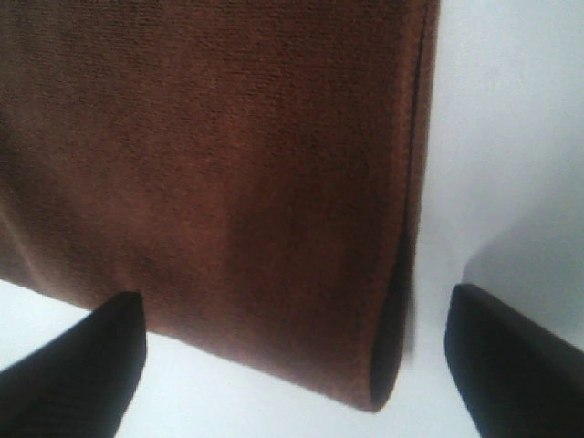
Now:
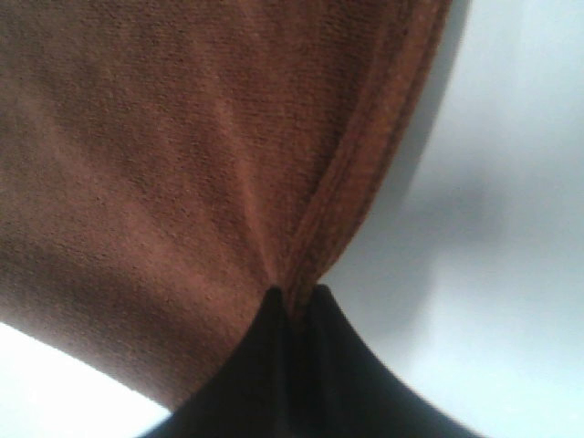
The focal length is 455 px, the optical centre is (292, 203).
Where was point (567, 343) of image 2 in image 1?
out of view
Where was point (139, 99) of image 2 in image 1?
[125, 215]
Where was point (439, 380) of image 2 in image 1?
out of view
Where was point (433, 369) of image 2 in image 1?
out of view
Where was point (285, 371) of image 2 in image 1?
on the gripper
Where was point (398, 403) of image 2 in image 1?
on the gripper
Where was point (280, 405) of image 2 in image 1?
on the gripper
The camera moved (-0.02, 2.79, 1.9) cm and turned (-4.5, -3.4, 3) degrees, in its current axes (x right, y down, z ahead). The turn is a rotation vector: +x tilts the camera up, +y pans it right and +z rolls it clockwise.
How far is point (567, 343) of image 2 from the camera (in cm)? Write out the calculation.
Same point in image 1: out of view, so can't triangulate
Depth by eye ≈ 12.3 cm
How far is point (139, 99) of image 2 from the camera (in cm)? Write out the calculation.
Same point in image 1: (125, 215)
Lens distortion: small
Corrected for the turn = (125, 215) rotated by (4.5, 3.4, -3) degrees = (155, 187)
Disparity in y = 187 - 99 = 88 px
Pixels from centre = 187 - 203 = -16 px
Depth = (focal length · move down - pixels from centre · move ahead) / disparity = (455 · 2.79 - (-16) · 1.9) / 88 = (1269.45 - (-30.4)) / 88 = 1299.85 / 88 = 14.8 cm
